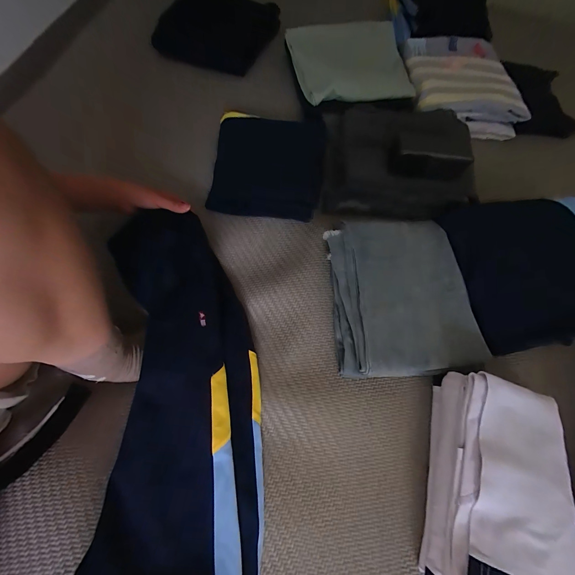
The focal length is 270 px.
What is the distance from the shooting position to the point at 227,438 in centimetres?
35.9

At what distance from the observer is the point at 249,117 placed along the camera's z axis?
0.551 meters

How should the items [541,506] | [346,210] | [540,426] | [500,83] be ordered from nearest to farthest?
[541,506], [540,426], [346,210], [500,83]

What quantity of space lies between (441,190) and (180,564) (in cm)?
67.4

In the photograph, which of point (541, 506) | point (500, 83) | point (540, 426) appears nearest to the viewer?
point (541, 506)

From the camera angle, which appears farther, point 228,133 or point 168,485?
point 228,133

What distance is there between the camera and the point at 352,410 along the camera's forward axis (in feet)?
1.338

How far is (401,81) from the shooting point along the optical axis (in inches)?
24.12

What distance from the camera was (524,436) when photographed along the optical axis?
1.091 ft

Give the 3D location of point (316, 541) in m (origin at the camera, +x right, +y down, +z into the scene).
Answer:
(0.037, 0.328, 0.351)

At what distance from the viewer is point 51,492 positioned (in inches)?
13.99

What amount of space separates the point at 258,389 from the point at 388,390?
20.1cm

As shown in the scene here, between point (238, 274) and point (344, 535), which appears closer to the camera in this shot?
point (344, 535)

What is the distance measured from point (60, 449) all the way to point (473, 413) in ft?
1.821

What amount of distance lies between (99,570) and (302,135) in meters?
0.707

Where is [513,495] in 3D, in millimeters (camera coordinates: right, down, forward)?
(257, 236, 309)

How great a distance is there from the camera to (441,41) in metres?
0.704

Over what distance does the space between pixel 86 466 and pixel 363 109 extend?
80.5 cm

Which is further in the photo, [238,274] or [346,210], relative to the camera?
[346,210]

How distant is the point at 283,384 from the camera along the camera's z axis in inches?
16.38

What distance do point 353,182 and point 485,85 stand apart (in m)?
0.418

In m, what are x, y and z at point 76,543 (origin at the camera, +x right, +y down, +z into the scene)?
(-0.259, 0.314, 0.334)

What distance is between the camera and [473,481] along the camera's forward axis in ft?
1.053
